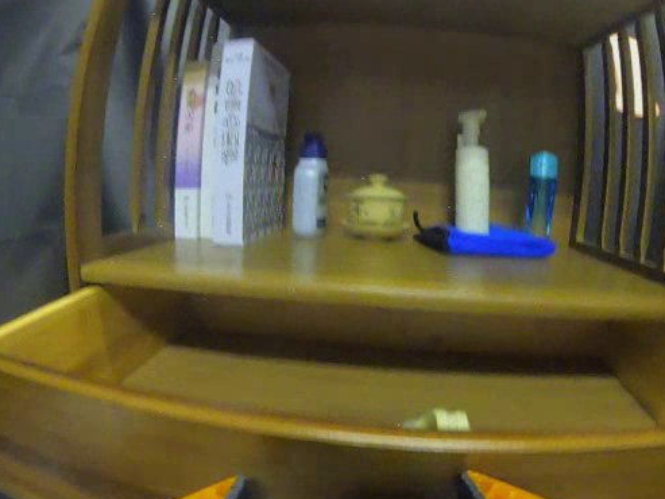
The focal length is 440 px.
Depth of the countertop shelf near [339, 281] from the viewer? about 31.7cm
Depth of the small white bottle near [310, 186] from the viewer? about 51.1cm
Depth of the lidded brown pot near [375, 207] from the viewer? about 51.4cm
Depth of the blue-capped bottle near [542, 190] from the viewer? about 51.3cm
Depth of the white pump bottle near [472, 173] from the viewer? about 52.7cm
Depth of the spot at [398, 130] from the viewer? about 61.9cm
